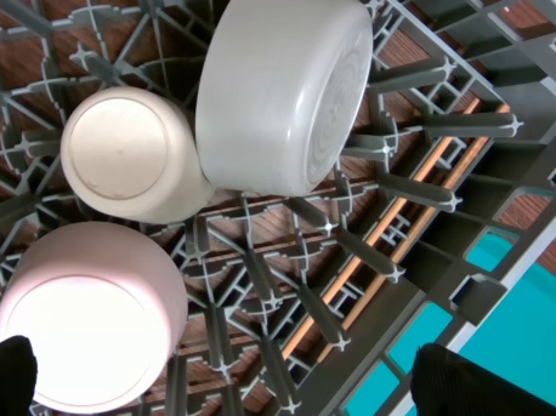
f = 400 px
Question: Describe the move, relative to the hand, that would put the fingertips at the small bowl located at (290, 50).
Answer: 0.027 m right, 0.063 m up and 0.103 m forward.

